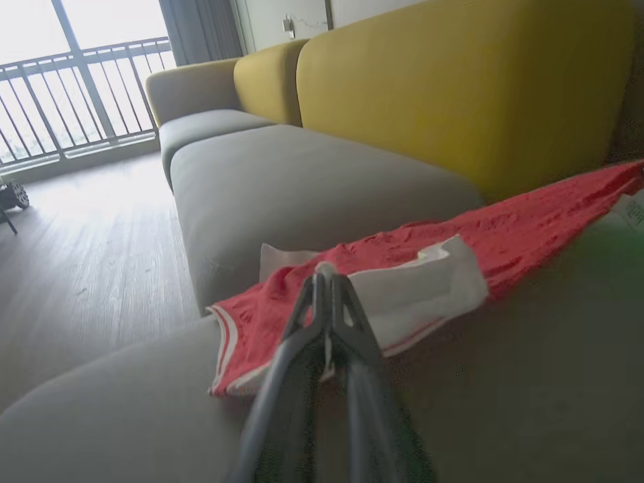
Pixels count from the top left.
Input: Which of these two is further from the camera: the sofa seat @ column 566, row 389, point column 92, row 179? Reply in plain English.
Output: Comparing how far the sofa seat @ column 566, row 389 and point column 92, row 179 are from the camera, the farther is point column 92, row 179.
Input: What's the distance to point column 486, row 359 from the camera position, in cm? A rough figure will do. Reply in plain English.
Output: From where the picture was taken, point column 486, row 359 is about 24 cm away.
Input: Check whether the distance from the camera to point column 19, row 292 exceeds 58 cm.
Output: yes
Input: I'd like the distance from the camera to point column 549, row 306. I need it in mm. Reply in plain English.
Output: The distance from the camera to point column 549, row 306 is 268 mm.
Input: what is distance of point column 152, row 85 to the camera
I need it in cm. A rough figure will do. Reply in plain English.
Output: Measured from the camera, point column 152, row 85 is 204 cm away.
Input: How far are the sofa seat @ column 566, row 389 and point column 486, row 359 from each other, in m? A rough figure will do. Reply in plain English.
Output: The distance of the sofa seat @ column 566, row 389 from point column 486, row 359 is about 0.05 m.
